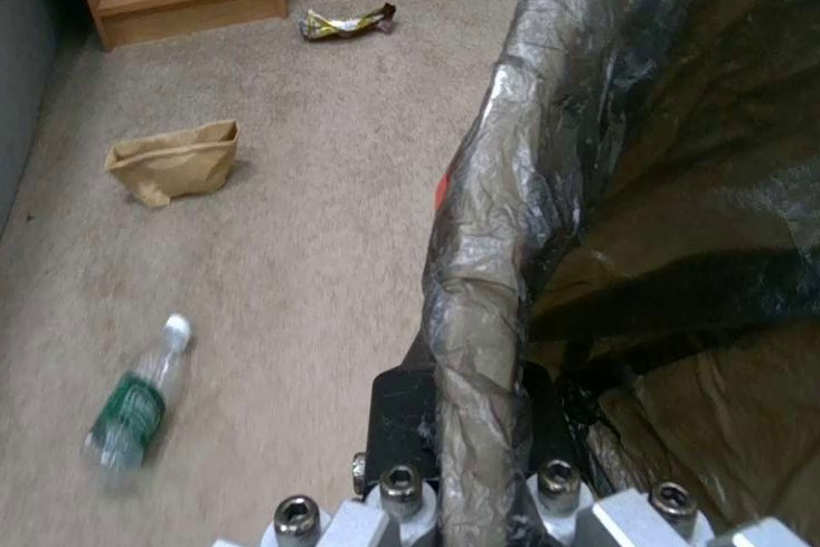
Prompt: Need to know how long the brown paper bag is before moving on. Give it in centimeters. No need to be exact.
Response: 17 cm.

